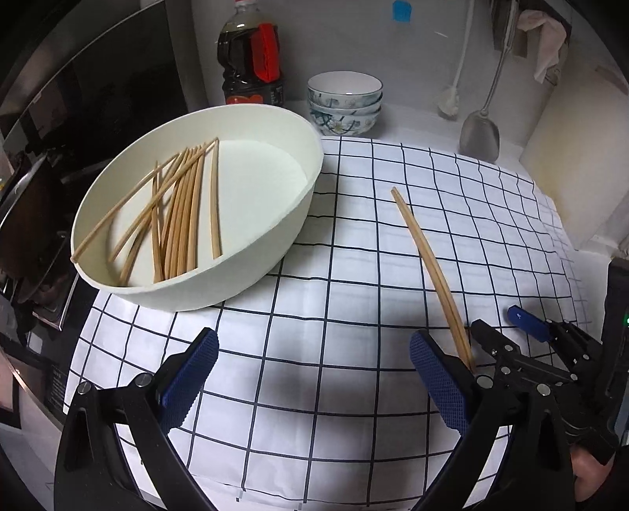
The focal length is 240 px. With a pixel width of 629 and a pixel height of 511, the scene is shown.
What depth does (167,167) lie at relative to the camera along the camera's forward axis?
0.936ft

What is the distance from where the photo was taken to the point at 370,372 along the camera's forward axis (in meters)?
0.177

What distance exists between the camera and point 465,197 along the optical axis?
0.962 feet

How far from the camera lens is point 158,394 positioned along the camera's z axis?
0.059 metres

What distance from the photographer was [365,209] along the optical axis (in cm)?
27.0

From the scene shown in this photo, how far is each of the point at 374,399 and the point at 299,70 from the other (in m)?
0.484

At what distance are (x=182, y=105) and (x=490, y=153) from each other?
0.552m

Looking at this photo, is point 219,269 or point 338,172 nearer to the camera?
point 219,269

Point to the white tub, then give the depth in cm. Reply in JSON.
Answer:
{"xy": [235, 275], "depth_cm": 16.3}

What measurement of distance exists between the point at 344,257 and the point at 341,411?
0.141 meters

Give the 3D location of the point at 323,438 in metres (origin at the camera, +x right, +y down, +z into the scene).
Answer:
(0.007, 0.131, 0.147)

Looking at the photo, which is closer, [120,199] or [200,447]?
[200,447]

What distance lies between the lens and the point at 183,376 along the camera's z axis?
71mm

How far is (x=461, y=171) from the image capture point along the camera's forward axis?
30.8cm

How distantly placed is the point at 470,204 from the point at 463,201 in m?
0.012

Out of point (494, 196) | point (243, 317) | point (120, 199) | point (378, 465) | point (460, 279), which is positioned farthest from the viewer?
point (494, 196)

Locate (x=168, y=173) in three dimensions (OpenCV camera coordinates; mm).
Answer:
(-206, -127, 278)

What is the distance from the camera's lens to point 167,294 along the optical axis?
0.450 ft
